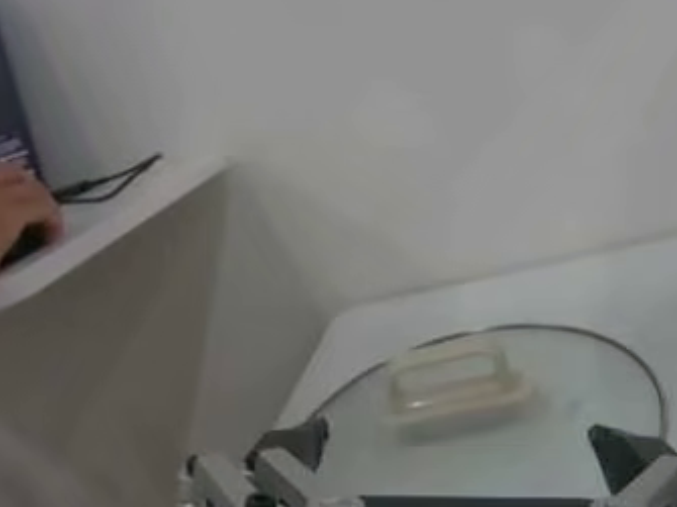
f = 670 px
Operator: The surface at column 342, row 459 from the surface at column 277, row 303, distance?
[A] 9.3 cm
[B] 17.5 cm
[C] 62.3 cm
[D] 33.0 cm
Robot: D
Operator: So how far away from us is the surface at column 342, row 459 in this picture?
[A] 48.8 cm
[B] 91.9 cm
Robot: A
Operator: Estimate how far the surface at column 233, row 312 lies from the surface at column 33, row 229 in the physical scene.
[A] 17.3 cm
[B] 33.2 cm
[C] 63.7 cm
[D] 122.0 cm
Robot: B
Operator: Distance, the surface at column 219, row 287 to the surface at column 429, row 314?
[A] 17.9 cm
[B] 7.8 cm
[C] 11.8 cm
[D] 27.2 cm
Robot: D
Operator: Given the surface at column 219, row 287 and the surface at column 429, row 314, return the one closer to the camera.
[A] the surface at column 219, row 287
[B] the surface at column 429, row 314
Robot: B
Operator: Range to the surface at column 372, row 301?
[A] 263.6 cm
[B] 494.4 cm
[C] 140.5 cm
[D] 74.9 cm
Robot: D
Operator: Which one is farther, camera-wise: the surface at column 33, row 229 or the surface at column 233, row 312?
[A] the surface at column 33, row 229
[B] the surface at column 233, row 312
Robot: B
